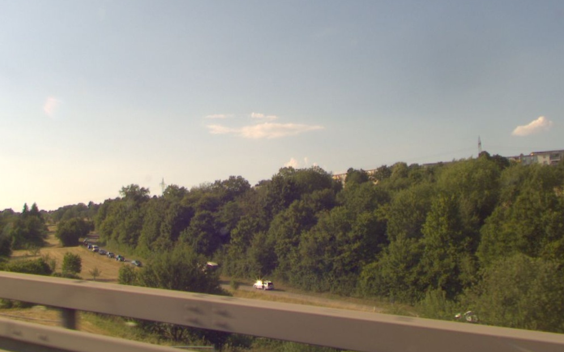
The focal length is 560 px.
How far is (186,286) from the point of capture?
5475 centimetres

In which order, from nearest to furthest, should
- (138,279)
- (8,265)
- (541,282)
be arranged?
(541,282)
(138,279)
(8,265)

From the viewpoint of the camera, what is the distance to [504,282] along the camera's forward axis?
120 feet

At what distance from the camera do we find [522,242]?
3126 inches

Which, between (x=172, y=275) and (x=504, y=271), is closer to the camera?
(x=504, y=271)

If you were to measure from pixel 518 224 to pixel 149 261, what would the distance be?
2109 inches

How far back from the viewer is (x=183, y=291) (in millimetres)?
51396

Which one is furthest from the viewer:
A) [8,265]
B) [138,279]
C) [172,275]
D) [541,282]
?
[8,265]

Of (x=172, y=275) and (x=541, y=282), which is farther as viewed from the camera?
(x=172, y=275)

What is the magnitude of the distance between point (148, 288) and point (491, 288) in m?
30.8

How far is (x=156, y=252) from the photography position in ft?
179

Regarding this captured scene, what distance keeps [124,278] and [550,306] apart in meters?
41.5

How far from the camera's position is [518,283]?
3823 cm

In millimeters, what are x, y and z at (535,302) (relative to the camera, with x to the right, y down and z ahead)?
(14617, 7157, 34998)

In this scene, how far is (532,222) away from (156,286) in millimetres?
53828

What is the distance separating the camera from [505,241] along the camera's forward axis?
82.9m

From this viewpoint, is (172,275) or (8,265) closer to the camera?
(172,275)

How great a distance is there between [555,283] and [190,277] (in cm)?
2948

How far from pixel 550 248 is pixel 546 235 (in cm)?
291

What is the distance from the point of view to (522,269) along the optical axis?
37.3 metres

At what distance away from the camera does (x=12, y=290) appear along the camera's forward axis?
72734 mm

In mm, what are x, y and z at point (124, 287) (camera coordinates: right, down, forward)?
(-17759, 12034, 60430)

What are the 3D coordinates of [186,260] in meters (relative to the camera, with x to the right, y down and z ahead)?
(-10.00, 8.35, 56.59)
